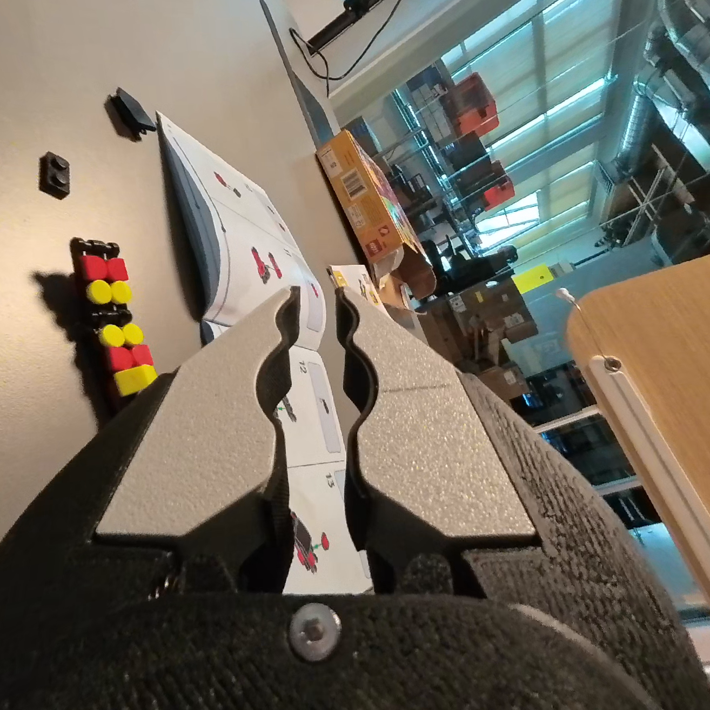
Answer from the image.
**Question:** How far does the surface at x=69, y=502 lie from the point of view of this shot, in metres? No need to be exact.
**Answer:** 0.07m

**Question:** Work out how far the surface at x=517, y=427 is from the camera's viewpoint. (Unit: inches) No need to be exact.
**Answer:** 3in

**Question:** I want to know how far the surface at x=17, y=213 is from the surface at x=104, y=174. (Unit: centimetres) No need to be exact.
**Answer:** 5cm

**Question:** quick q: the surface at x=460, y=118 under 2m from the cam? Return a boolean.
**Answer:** false

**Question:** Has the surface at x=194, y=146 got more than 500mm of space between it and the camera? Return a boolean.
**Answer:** false

